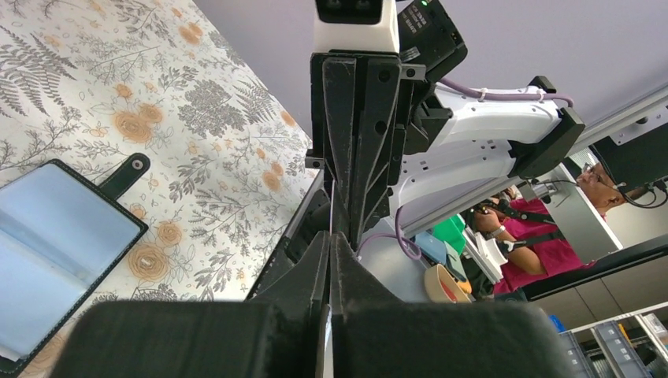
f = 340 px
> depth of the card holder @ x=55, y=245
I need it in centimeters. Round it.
Somewhere near 27 cm.
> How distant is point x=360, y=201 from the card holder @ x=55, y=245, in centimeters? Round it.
Approximately 25 cm.
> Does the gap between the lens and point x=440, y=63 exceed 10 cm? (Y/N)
Y.
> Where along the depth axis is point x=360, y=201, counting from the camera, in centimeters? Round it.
It's roughly 21 cm from the lens.
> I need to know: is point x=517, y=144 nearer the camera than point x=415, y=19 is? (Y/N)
N.
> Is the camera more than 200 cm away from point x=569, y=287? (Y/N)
Y.
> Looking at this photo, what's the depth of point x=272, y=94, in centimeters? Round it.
I'd say 79 cm.
